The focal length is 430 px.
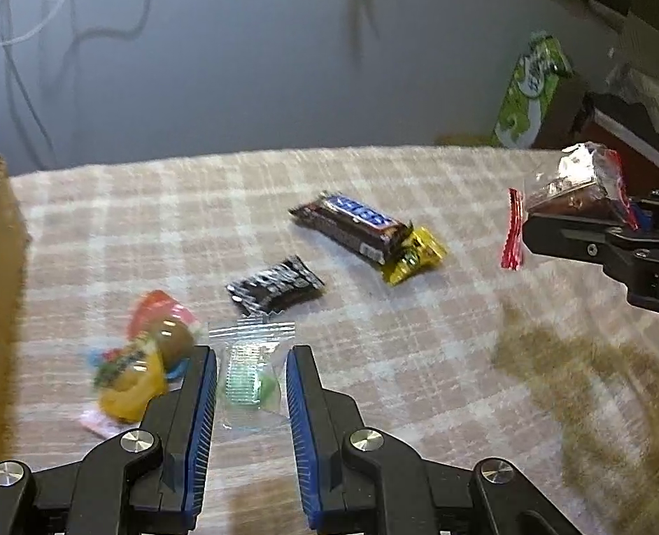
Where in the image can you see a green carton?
(532,91)

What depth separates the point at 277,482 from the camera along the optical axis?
168 mm

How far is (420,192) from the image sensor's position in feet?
1.11

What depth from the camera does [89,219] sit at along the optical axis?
0.813 ft

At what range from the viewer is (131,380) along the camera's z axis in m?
0.17

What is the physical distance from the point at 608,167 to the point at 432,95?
74.0 centimetres

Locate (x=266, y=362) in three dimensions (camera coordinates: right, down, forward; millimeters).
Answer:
(-18, 28, 125)

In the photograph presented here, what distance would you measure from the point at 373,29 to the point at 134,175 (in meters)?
0.58

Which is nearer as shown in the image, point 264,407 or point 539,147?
point 264,407

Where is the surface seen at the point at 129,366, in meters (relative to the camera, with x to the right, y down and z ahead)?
(-0.086, 0.045, 0.171)

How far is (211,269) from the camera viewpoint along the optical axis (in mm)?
244

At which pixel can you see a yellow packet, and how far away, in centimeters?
[416, 255], 27.2 centimeters

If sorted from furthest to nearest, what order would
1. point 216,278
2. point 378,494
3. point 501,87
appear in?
point 501,87 → point 216,278 → point 378,494

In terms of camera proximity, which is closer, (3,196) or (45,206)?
(3,196)

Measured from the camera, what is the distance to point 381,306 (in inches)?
9.85

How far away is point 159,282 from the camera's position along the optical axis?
228mm

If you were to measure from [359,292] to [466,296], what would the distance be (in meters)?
0.07

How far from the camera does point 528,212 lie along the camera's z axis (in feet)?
0.63

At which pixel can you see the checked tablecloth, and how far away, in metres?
(399,378), 0.218 metres

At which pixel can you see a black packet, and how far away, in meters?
[274,284], 0.236 meters

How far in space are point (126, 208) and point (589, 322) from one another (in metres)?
0.34

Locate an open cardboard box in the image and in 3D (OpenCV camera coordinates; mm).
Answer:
[1, 259], at (-159, -2, 167)
